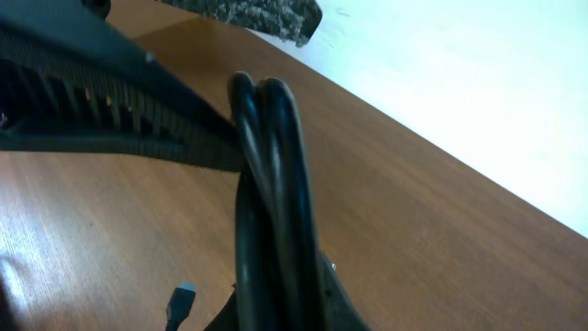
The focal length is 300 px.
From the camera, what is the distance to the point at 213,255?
1.530ft

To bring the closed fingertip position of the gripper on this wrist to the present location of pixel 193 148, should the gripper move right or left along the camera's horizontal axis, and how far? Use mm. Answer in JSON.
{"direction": "left", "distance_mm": 23}

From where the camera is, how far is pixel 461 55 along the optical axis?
1.655 feet

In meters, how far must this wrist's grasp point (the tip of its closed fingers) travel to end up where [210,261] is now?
0.40

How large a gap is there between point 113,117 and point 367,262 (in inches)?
17.98

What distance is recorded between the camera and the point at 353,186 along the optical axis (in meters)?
0.56

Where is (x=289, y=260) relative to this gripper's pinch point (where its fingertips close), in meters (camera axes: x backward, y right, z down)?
(0.034, 0.000, -0.015)

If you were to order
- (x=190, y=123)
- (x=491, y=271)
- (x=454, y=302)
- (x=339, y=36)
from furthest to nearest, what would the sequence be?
(x=339, y=36) > (x=491, y=271) > (x=454, y=302) > (x=190, y=123)

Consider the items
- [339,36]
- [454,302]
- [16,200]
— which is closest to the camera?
[454,302]

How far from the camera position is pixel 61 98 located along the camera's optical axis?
7.7 cm

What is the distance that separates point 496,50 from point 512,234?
30.8 centimetres

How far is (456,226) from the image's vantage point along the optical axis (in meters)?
0.51

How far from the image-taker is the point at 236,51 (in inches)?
33.14

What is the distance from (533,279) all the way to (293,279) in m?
0.57

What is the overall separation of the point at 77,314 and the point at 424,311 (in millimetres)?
486

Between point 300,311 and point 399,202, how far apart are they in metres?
0.52

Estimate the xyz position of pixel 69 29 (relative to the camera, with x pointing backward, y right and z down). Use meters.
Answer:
(-0.051, -0.038, -0.023)

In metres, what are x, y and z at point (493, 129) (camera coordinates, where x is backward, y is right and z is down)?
(-0.528, 0.360, -0.062)

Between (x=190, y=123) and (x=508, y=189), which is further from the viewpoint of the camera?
(x=508, y=189)

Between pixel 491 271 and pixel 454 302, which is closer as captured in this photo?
pixel 454 302

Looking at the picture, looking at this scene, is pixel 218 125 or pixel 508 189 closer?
pixel 218 125

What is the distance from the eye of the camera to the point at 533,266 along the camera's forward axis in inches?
18.59

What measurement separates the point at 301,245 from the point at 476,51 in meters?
0.56

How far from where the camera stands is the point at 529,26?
42.0 cm

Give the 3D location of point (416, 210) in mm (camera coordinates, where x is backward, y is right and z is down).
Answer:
(-530, 222, 82)

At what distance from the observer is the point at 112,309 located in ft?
1.35

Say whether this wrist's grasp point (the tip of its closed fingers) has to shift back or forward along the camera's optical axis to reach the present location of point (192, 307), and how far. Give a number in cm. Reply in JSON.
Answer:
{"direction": "forward", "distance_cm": 32.3}
